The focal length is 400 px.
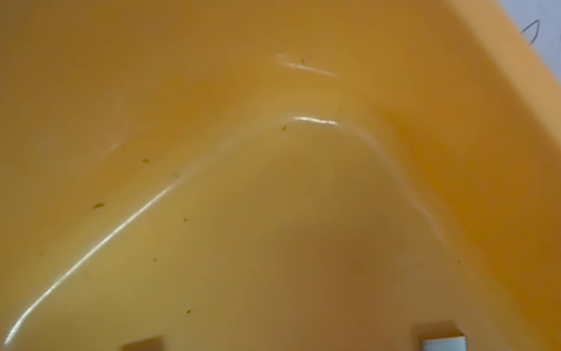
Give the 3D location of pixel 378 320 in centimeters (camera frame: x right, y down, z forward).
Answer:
(2.8, 3.9, 10.7)

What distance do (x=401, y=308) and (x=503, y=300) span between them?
3.0cm

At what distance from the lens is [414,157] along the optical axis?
111 mm

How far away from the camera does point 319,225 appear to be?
0.378ft

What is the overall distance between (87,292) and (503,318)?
118 mm

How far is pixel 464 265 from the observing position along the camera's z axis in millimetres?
104

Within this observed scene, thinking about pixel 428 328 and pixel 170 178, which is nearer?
pixel 428 328

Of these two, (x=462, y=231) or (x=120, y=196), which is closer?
(x=462, y=231)

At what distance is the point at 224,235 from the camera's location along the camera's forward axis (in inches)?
4.75

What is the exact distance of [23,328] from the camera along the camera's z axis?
127mm

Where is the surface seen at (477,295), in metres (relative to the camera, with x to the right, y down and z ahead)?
(0.056, 0.032, 0.102)

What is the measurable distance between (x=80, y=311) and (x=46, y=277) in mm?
12

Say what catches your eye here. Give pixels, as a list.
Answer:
- yellow tray (557, 121)

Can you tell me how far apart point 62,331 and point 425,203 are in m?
0.107

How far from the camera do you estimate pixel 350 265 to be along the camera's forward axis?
11.2 cm

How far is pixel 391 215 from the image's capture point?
11.1cm

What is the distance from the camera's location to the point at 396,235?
0.110 meters
